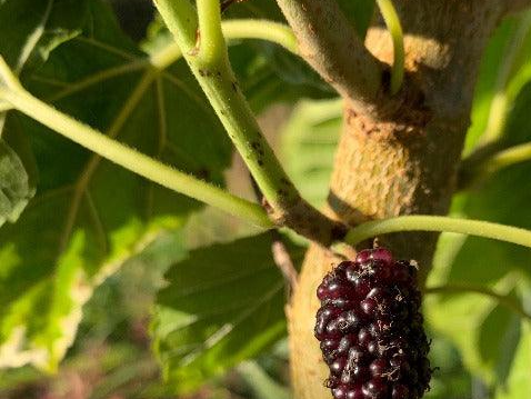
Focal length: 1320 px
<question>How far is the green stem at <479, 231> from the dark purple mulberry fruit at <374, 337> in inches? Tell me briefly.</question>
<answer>0.8 inches</answer>
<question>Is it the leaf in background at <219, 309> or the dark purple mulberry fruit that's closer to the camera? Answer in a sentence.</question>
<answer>The dark purple mulberry fruit is closer.</answer>
